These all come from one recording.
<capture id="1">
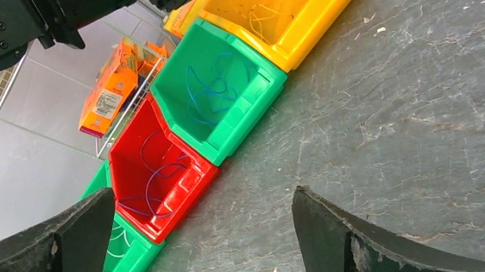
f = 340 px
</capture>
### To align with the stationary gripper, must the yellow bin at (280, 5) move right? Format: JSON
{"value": false}

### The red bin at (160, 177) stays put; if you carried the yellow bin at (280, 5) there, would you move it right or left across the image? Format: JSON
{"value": "left"}

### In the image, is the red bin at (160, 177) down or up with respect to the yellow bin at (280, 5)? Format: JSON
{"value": "down"}

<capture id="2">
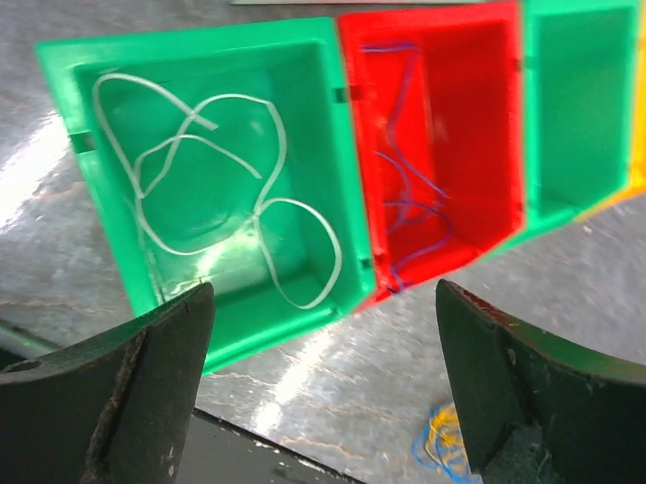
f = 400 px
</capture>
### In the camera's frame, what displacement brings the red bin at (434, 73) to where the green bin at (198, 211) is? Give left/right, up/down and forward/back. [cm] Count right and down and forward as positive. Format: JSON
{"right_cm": -15.6, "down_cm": 10.2, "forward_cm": -3.8}

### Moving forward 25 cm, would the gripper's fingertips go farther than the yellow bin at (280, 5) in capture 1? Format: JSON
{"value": false}

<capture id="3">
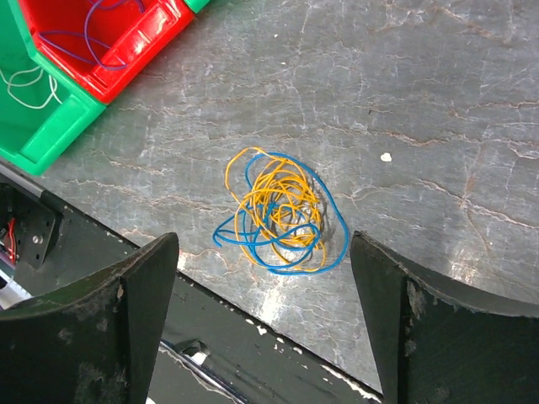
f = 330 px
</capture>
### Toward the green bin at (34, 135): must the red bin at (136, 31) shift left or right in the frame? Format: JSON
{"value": "left"}

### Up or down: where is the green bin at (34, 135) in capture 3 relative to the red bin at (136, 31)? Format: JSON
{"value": "down"}

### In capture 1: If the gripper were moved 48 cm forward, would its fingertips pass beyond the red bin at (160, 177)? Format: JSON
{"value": true}

